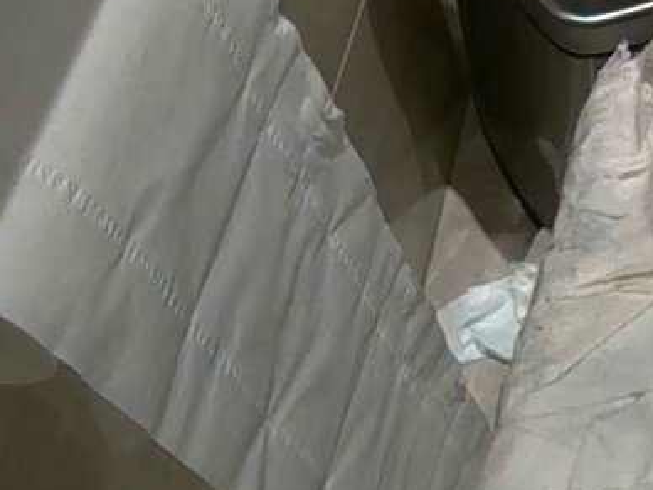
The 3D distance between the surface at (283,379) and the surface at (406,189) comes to 0.504 m.
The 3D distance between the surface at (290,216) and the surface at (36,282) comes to 0.096 m.
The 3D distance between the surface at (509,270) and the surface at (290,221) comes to 0.571 m.
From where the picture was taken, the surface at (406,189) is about 0.792 m away.
